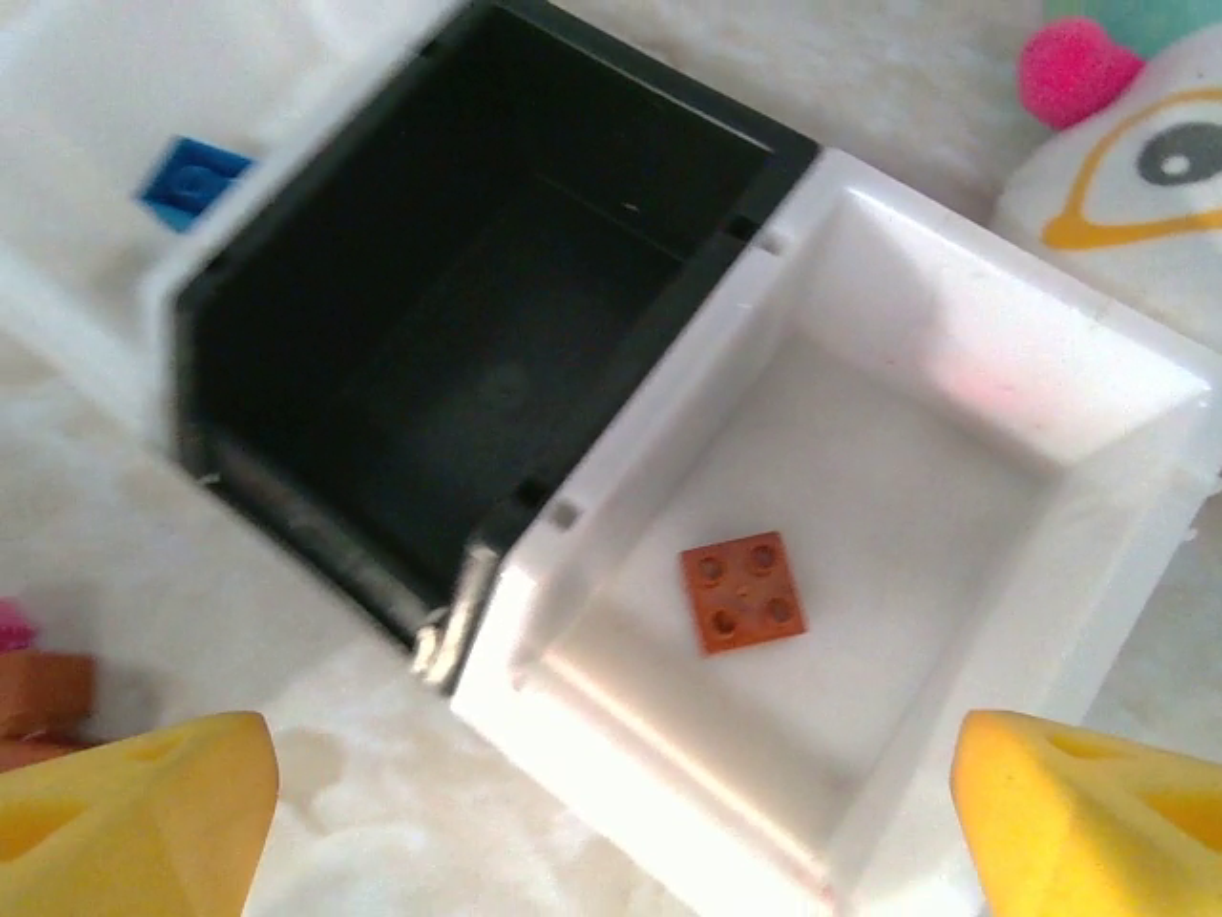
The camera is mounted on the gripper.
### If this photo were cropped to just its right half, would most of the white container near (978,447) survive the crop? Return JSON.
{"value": "yes"}

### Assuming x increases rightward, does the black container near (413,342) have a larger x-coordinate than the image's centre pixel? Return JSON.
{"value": "no"}

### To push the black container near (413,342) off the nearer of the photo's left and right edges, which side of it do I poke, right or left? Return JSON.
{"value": "right"}

